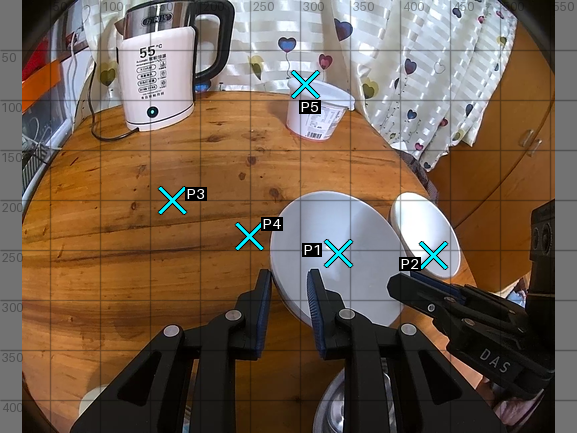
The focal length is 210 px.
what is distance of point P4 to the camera 203 millimetres.
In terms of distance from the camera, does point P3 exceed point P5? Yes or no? No.
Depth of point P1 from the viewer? 176 millimetres.
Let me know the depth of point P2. 209 millimetres.
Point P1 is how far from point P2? 145 millimetres.
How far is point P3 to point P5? 272 millimetres.
